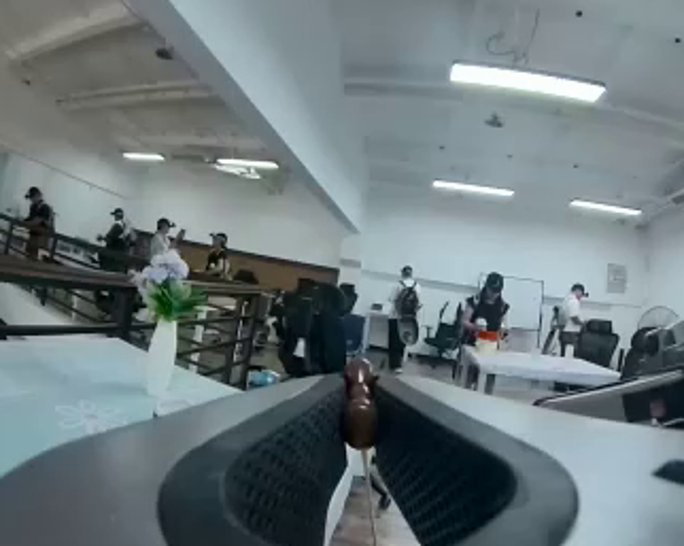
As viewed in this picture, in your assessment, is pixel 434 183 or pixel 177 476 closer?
pixel 177 476

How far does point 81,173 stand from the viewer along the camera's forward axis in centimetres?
499.9

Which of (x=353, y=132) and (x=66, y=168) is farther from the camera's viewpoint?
(x=66, y=168)

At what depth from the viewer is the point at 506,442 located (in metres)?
0.07

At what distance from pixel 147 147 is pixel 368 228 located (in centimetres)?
461.8

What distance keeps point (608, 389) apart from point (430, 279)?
5769 mm

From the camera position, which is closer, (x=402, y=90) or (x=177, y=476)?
(x=177, y=476)

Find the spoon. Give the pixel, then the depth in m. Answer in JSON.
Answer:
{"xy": [362, 415], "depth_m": 0.106}

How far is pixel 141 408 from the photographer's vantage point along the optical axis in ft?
2.41

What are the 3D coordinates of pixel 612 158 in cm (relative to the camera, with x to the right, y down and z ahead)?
(409.2, -159.8, 370.4)

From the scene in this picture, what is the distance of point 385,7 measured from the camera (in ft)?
7.58

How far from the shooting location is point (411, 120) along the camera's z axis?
3907 millimetres

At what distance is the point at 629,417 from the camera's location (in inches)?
6.25

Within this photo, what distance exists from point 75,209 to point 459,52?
681.8 cm

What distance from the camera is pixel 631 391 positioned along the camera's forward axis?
15.7cm

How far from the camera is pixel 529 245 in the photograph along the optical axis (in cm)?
549.4

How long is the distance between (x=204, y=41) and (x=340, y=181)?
2.89m

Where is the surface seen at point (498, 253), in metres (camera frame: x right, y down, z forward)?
(2.895, -0.298, 5.582)
